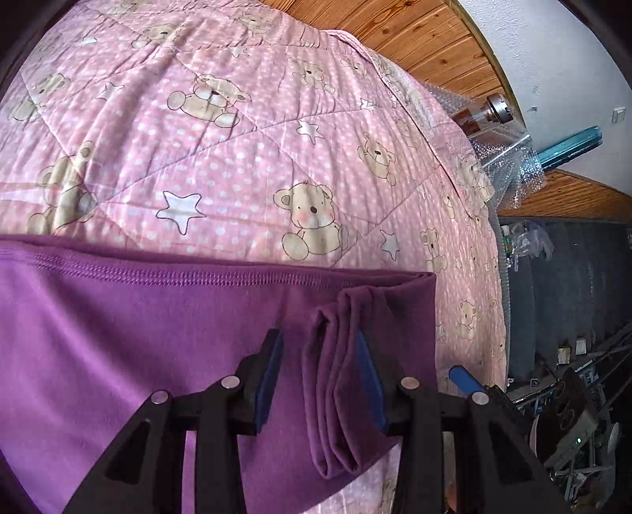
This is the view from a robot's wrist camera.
- Is a purple garment in the frame? Yes or no?
= yes
